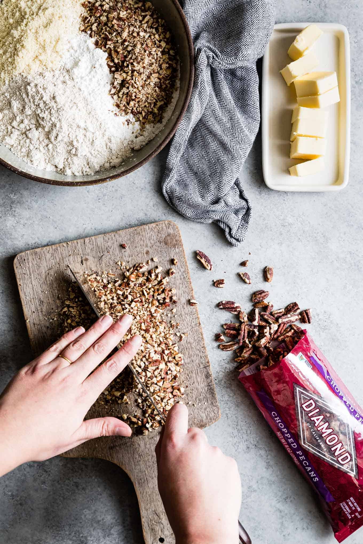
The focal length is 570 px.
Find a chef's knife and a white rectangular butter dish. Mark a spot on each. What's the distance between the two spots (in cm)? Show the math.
Chef's knife: at (118, 346), depth: about 55.2 cm
White rectangular butter dish: at (287, 101), depth: about 59.0 cm
Offset across the image: about 30.2 cm
Depth offset = 59.0 - 55.2 = 3.8 cm
Total distance = sqrt(offset across the image^2 + depth offset^2) = sqrt(30.2^2 + 3.8^2) = 30.4 cm
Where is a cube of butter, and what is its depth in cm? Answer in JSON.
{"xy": [320, 99], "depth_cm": 56.7}
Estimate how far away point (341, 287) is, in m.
0.61
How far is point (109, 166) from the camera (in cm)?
55.0
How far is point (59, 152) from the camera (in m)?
0.54
